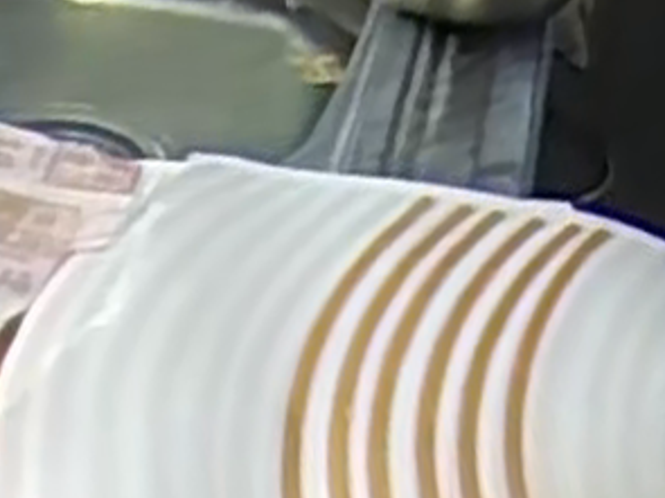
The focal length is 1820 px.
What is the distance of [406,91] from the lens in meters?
0.774

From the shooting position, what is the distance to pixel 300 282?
605 mm

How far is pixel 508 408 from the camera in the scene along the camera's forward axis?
54.1 cm

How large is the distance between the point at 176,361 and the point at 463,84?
0.279 metres

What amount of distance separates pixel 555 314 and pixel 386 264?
62 millimetres

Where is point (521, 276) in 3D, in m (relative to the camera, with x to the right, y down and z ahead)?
(0.064, 0.009, 0.610)

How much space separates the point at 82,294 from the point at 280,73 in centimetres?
39.8

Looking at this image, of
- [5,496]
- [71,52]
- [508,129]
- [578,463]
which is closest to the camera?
[5,496]

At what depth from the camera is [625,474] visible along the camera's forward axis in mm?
523

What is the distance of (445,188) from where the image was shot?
0.670 metres

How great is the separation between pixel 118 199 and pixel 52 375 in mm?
117

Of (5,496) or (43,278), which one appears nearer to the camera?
(5,496)

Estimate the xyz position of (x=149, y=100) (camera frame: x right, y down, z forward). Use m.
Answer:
(-0.096, -0.079, 0.964)

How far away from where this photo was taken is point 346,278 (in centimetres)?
60.7

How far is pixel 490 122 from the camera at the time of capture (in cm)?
74.8

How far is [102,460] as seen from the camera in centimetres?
50.2

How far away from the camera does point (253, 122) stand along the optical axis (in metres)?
0.973

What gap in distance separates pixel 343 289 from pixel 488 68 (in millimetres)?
231

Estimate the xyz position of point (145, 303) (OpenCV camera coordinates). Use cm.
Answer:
(-5.9, 1.7, 58.1)

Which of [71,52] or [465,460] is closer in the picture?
[465,460]

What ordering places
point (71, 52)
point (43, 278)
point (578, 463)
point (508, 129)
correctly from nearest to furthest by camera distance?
1. point (578, 463)
2. point (43, 278)
3. point (508, 129)
4. point (71, 52)

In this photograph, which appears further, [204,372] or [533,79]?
[533,79]
